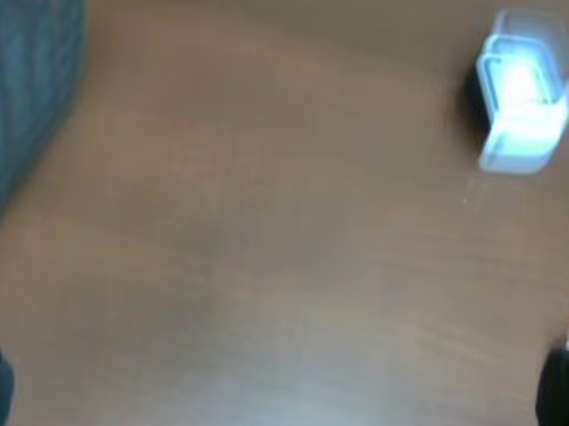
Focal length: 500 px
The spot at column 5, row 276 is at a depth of 38 cm.
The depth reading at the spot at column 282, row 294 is 42 cm.
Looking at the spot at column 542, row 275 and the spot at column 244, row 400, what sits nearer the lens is the spot at column 244, row 400.
